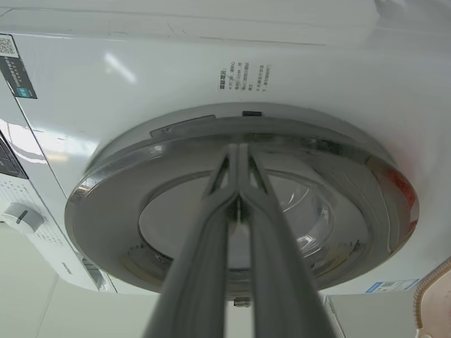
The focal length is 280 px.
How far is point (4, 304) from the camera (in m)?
1.14
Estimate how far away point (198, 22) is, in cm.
25.4
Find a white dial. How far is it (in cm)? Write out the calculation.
Position in the image: (21, 217)
Edge pixels: (7, 209), (38, 227)
Span in pixels = √((38 − 7)² + (227 − 209)²) = 36 px
Physical span ≈ 4.9 cm
Distance = focal length × physical span / span in pixels = 280 × 4.9 / 36 = 38.1 cm
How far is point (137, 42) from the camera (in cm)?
23.5
